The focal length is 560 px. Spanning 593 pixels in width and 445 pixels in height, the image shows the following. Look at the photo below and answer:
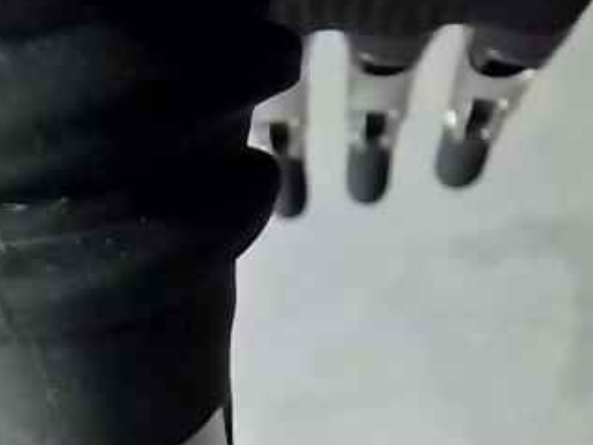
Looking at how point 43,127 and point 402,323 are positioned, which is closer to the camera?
point 43,127

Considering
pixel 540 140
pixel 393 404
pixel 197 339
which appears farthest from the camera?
pixel 540 140

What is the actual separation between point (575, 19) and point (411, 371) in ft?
0.90

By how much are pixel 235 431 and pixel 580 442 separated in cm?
22.7

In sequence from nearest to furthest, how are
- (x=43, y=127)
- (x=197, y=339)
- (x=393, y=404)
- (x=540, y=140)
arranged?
(x=43, y=127)
(x=197, y=339)
(x=393, y=404)
(x=540, y=140)

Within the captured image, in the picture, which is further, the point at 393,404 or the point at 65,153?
the point at 393,404

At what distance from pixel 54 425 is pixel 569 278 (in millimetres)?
387

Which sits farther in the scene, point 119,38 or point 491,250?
point 491,250

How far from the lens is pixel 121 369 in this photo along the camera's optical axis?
2.75 inches

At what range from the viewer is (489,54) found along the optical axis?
0.462 feet

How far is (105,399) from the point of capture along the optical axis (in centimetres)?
7.1

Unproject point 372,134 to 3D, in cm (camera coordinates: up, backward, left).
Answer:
(3.0, -19.5, -2.6)

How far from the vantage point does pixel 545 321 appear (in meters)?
0.37

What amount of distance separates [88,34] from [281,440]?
305mm

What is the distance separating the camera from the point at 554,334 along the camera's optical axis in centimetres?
37.3

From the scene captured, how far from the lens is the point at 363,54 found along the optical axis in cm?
15.2

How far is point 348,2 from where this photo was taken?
9.1 cm

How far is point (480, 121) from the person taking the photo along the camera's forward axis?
17.2 cm

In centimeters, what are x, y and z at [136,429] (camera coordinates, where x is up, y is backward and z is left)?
(-2.8, -7.6, 2.1)

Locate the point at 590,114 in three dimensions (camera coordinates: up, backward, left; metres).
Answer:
(0.083, -0.427, -0.226)

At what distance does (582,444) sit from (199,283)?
37.6cm

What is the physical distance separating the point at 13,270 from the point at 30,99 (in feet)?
0.06

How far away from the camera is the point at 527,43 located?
0.12 meters
